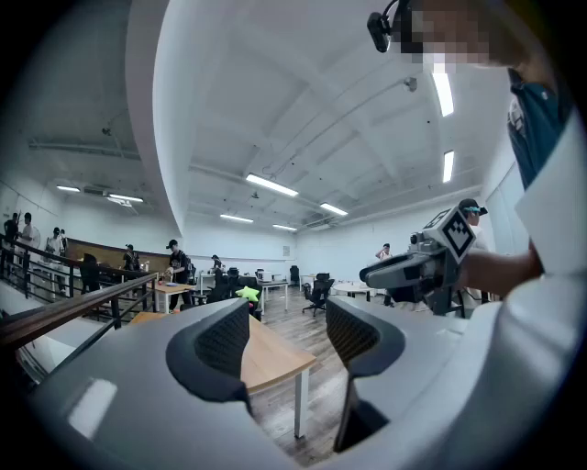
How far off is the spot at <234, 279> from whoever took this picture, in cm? 254.8
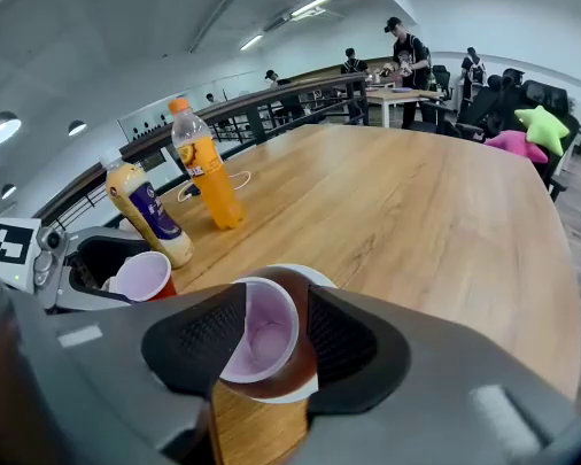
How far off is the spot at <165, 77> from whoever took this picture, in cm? 346.0
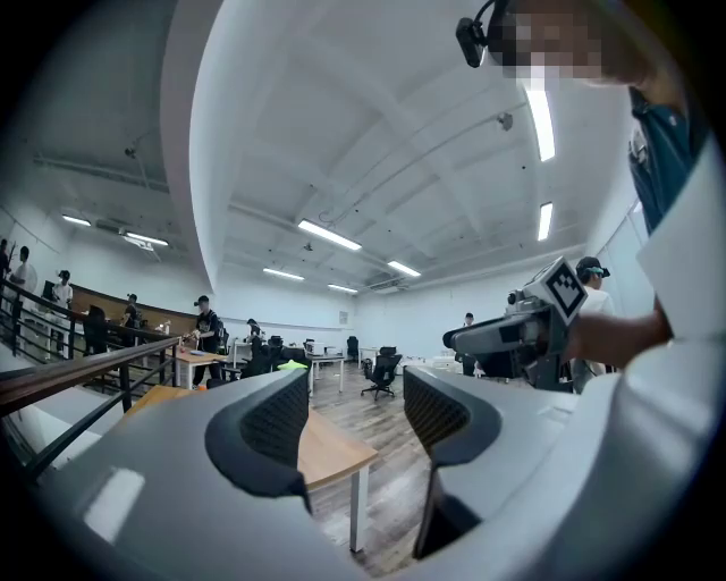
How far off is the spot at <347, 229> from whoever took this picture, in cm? 413.2
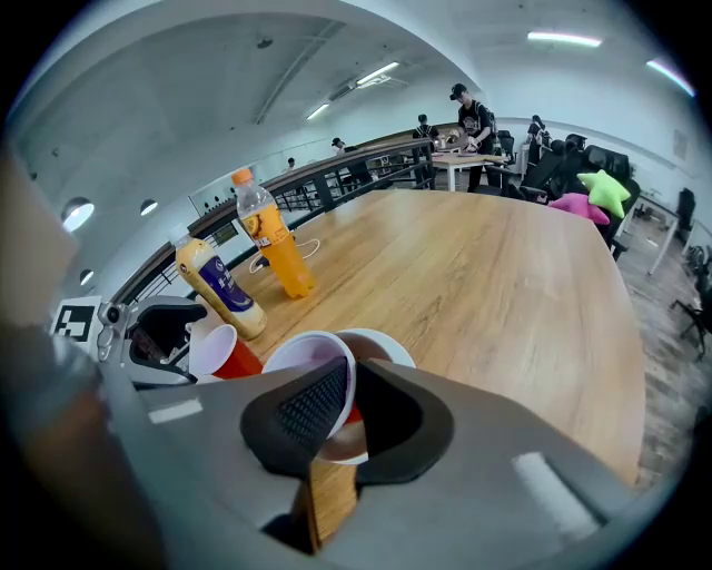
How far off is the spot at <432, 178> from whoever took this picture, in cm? 152.5
